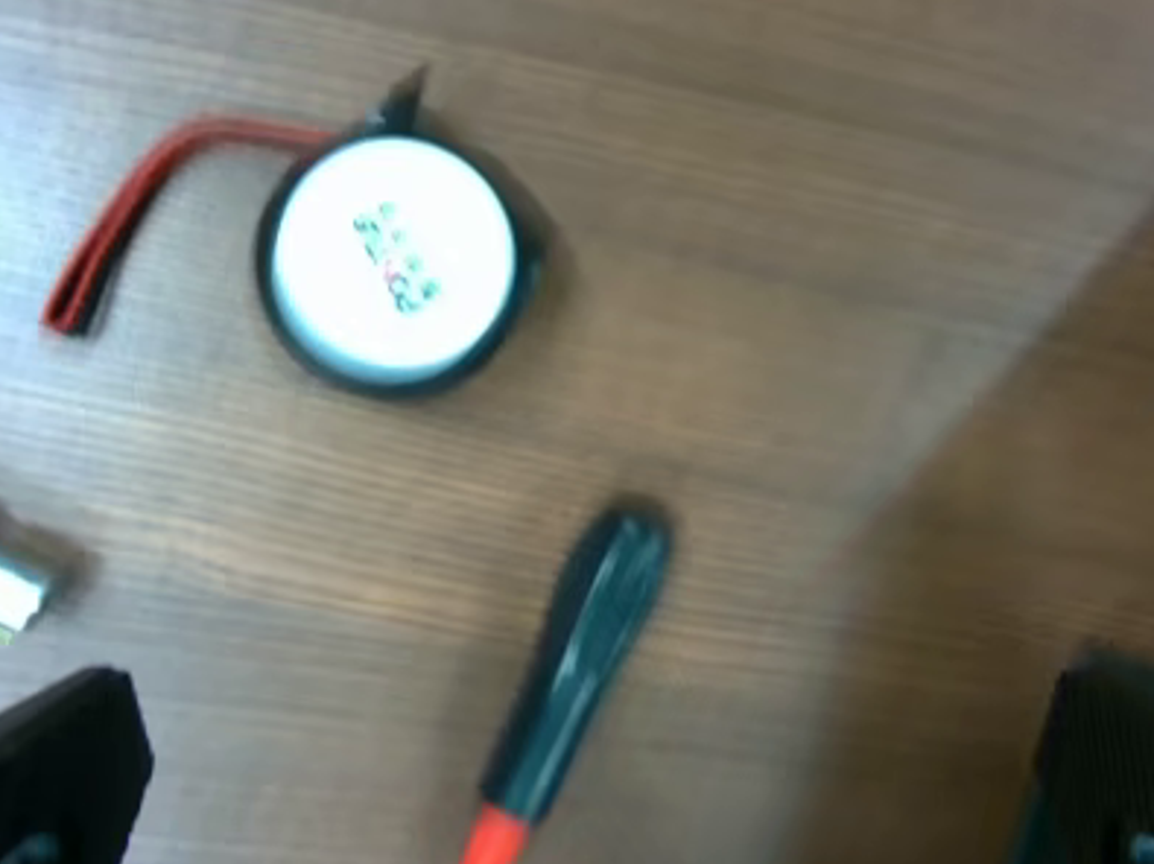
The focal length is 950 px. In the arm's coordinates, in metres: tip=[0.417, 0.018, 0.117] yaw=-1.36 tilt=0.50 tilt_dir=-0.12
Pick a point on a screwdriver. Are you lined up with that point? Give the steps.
Screwdriver: at (609, 585)
Spot straight below the gripper: (499, 529)
Error right in the image ≈ 0.022 m
Error up in the image ≈ -0.011 m
Image right, in the arm's axes = (cos(yaw), sin(yaw)) = (cos(-1.36), sin(-1.36)) = (0.209, -0.978)
Image up, in the arm's axes = (-sin(yaw), cos(yaw)) = (0.978, 0.209)
Move = error right × image right + error up × image up = 0.022 × (0.209, -0.978) + (-0.011) × (0.978, 0.209) = (-0.006, -0.024) m
Target = tip + move = (0.417, 0.018) + (-0.006, -0.024) = (0.411, -0.006) m
Distance to move = √((-0.006)² + (-0.024)²) = 0.025 m
Lined up (within 0.02 m)? 0.025 ≥ 0.02, so no
